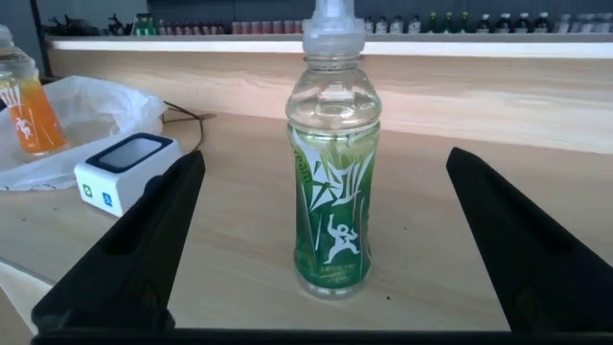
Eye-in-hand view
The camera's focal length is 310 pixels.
In camera coordinates, the spot at x=63, y=205 has a depth of 0.431 metres.
In camera coordinates, the green bottle at x=330, y=220 has a depth of 0.237 metres.
In camera coordinates, the spot at x=169, y=55 has a depth of 0.755 metres.
In camera coordinates, the spot at x=549, y=132 has a depth of 0.502 metres.
In camera coordinates, the spot at x=596, y=120 has a depth of 0.469 metres.
In camera coordinates, the spot at x=531, y=103 has a depth of 0.493 metres.
The depth of the spot at x=458, y=77 is 0.516 metres.
